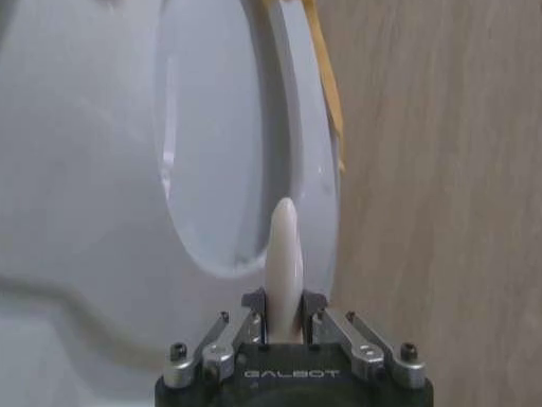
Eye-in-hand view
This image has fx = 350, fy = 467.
Q1. Does the point at column 73, row 371 fall at a range of less than 0.11 m from the camera? (yes/no)
A1. no

Q2. So how far is the point at column 464, row 42 from the point at column 44, row 81?
A2. roughly 0.780 m

Q3. The point at column 148, row 386 is how far from the camera?
A3. roughly 0.309 m

Q4. What's the distance between the point at column 506, row 308 and the point at column 404, row 101?
A4. roughly 0.375 m

Q5. The point at column 118, row 63 and the point at column 506, row 308: which is further from the camera?
A5. the point at column 506, row 308

